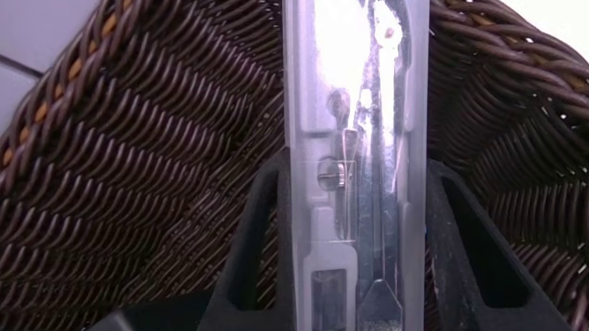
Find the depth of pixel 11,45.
About 0.162 m.

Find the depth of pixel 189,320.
About 0.164 m.

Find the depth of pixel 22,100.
About 0.176 m.

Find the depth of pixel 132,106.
About 0.197 m.

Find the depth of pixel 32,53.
About 0.169 m.

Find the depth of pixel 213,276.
About 0.246 m.

